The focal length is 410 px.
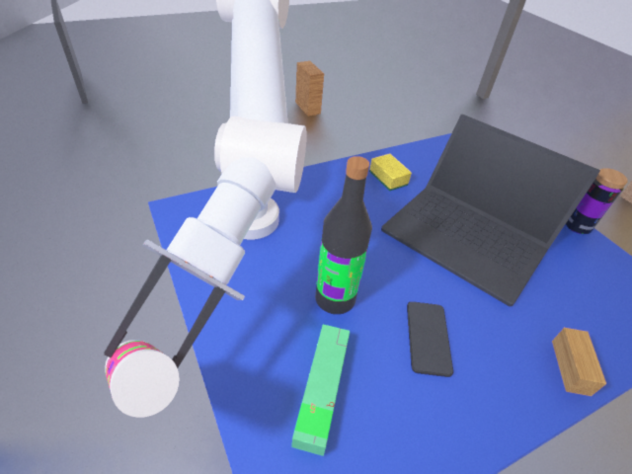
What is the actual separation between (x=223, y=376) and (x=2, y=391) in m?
1.28

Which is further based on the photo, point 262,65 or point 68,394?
point 68,394

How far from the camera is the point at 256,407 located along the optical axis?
61.6 centimetres

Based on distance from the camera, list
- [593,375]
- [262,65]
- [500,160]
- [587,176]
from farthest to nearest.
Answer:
[500,160], [587,176], [593,375], [262,65]

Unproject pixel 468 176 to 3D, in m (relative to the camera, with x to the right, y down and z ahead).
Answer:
(0.351, -0.140, 0.950)

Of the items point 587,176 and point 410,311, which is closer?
point 410,311

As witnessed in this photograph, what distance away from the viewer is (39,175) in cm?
228.2

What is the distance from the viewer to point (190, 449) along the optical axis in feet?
4.43

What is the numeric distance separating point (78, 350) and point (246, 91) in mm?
1437

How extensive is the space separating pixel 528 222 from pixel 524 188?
0.248 ft

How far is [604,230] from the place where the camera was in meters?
2.28

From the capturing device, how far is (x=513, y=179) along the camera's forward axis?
89.9cm

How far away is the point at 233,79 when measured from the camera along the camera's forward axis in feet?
2.28

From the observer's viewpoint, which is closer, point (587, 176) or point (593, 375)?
point (593, 375)

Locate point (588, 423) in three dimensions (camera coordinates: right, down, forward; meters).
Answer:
(0.992, 0.679, 1.507)

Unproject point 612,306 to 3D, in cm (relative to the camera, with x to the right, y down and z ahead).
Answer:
(57.5, 13.5, 80.0)

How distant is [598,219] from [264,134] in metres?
0.79

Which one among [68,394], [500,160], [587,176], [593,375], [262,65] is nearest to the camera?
[262,65]

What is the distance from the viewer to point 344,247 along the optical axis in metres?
0.62

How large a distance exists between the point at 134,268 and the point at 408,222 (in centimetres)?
141.0

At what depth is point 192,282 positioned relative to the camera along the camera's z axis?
2.527 ft

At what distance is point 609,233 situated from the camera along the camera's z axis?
2.27 meters

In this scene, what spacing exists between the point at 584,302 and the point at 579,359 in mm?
189
